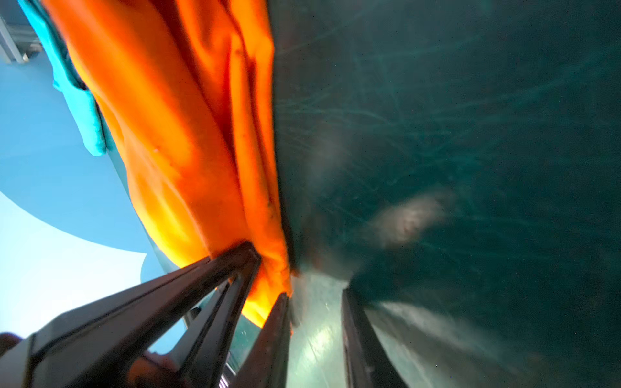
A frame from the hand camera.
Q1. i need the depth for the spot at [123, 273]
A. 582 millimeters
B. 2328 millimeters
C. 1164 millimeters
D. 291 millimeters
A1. A.

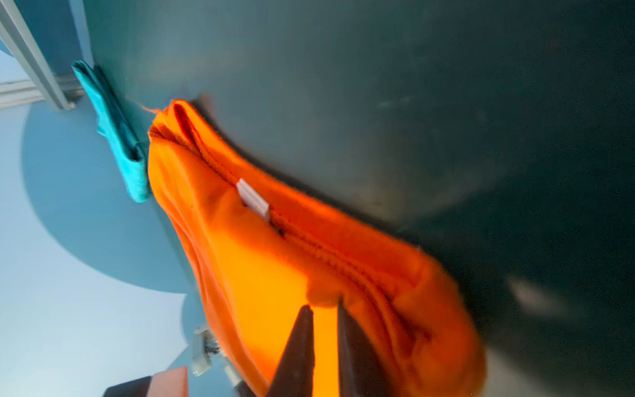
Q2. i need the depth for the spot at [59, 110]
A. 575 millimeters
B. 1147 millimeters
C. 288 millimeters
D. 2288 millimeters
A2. A.

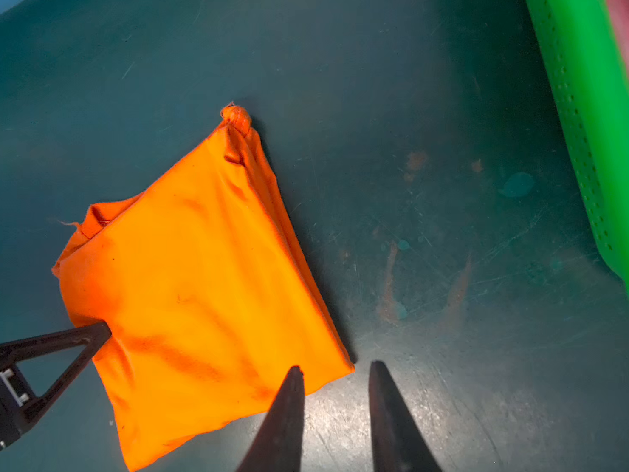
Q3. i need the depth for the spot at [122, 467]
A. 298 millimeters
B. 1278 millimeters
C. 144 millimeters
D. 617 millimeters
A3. A.

